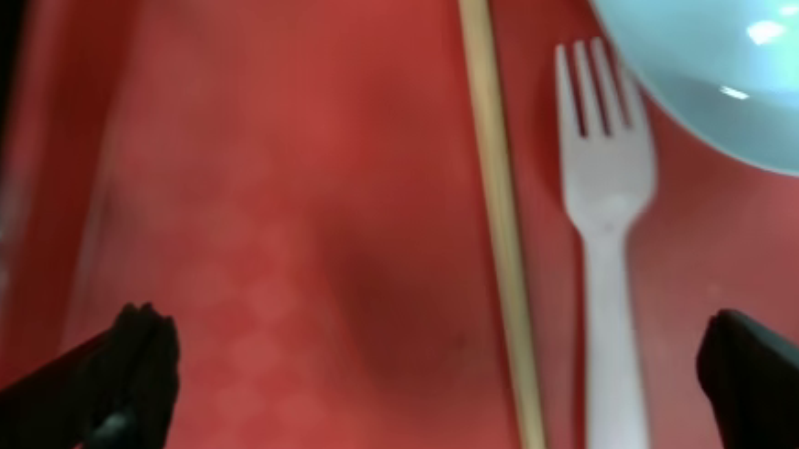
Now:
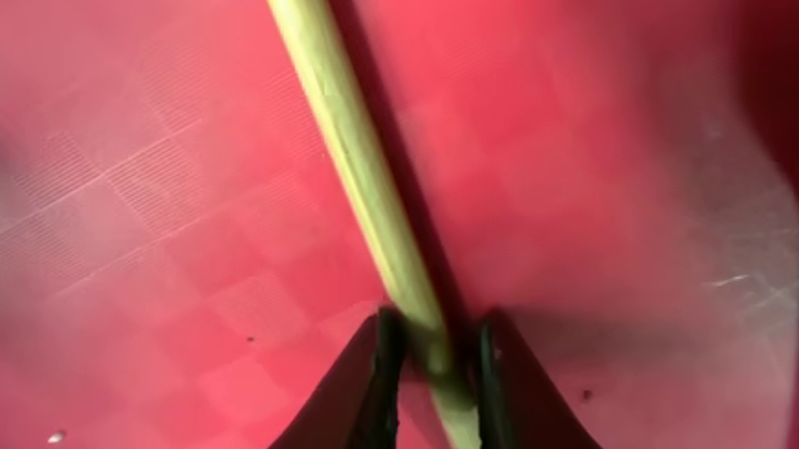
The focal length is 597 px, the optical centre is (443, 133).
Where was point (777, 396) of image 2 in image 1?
[567, 332]
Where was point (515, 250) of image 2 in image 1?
[424, 253]
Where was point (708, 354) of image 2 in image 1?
[528, 309]
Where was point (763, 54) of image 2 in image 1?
[546, 149]
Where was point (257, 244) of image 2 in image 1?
[278, 256]
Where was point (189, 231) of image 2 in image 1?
[237, 250]
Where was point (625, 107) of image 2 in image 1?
[481, 175]
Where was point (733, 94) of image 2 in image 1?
[533, 168]
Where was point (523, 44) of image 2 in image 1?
[430, 145]
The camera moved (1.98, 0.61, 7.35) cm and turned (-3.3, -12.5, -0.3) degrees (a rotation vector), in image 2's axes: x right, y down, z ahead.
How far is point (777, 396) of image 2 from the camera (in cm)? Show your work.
In image 1: (567, 332)
Lens distortion: small
With the camera's turn undone = (567, 332) rotated by (3.3, 12.5, 0.3) degrees = (707, 308)
Shift in y = 308 - 396 = -88 px
Pixels from centre = 308 - 133 = 175 px
Depth = (focal length · move down - pixels from centre · move ahead) / shift = (597 · 0.61 - 175 · 7.35) / (-88) = (364.17 - 1286.25) / (-88) = -922.08 / (-88) = 10.5 cm
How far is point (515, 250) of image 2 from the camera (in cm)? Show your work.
In image 1: (424, 253)
Lens distortion: small
With the camera's turn undone = (424, 253) rotated by (3.3, 12.5, 0.3) degrees = (555, 219)
Shift in x = 555 - 515 = 40 px
Pixels from centre = 555 - 443 = 112 px
Depth = (focal length · move right - pixels from centre · move ahead) / shift = (597 · 1.98 - 112 · 7.35) / 40 = (1182.06 - 823.2) / 40 = 358.86 / 40 = 9.0 cm
